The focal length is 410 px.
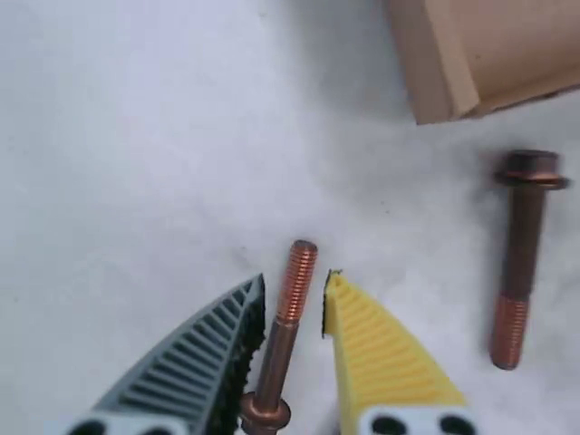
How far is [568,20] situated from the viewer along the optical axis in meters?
0.123

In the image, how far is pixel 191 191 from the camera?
15.0cm

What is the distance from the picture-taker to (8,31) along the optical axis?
0.485 feet

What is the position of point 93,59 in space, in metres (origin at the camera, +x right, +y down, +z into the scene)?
(-0.070, -0.056, 0.145)

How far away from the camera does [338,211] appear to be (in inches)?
5.68

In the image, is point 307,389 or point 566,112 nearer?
point 566,112

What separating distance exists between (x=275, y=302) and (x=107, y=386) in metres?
0.085

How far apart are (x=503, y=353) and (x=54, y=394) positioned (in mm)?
185

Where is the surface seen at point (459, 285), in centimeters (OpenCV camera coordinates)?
(5.9, 2.3, 14.4)

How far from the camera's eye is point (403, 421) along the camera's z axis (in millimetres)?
75

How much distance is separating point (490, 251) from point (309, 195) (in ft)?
0.213

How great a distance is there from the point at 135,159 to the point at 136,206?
17 millimetres

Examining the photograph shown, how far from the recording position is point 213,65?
139mm

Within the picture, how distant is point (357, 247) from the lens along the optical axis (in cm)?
14.6

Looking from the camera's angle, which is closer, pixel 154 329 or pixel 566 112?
pixel 566 112

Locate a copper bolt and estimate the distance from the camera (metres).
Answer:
(283, 345), 0.151 metres

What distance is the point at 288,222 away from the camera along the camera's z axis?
0.148 m
